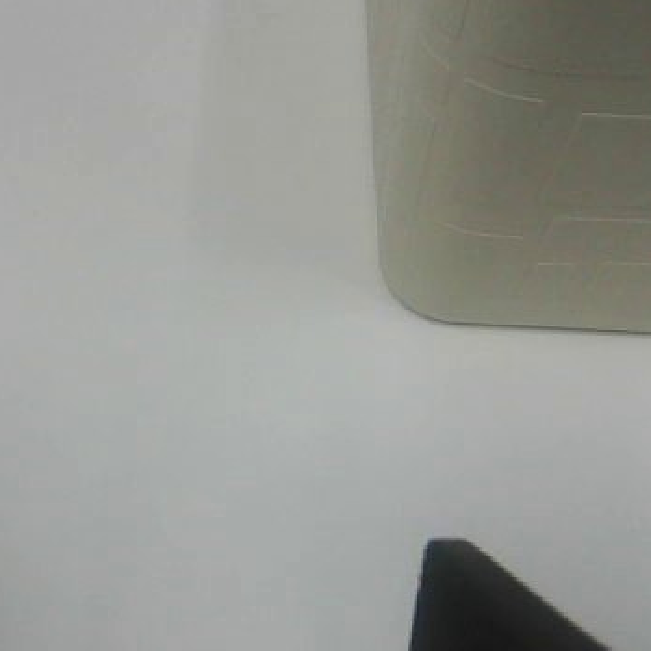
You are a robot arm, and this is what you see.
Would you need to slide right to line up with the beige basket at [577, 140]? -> Yes
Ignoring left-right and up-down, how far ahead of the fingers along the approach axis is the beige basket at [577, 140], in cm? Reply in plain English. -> The gripper's remaining advance to be level with the beige basket at [577, 140] is 21.2 cm.
